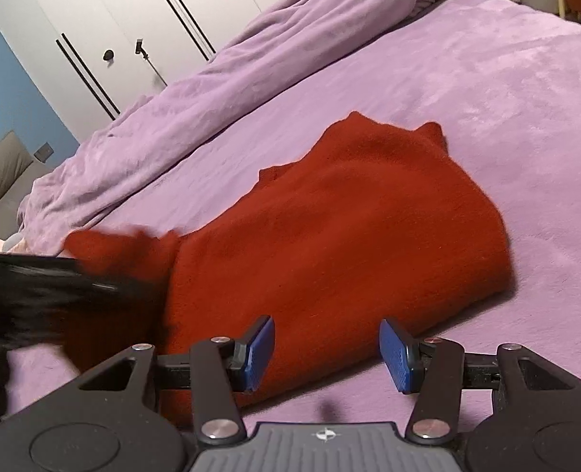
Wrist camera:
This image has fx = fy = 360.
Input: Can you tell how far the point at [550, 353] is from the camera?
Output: approx. 0.13 m
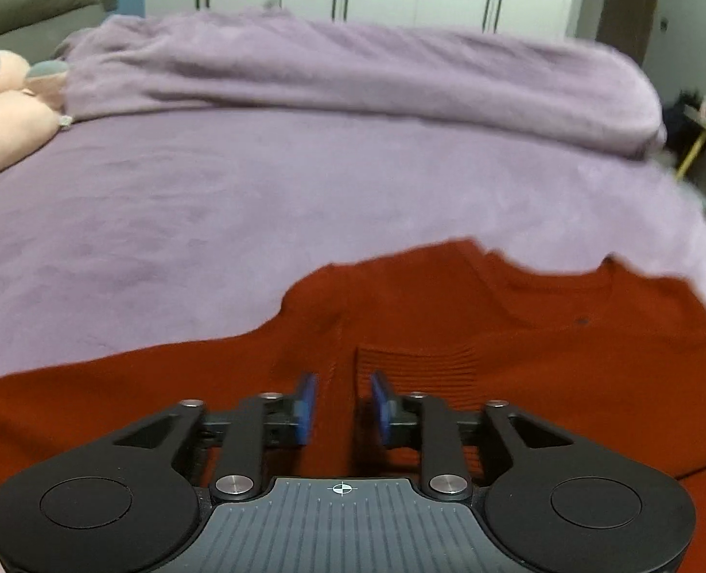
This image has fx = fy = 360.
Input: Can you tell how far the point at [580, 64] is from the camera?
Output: approx. 0.61 m
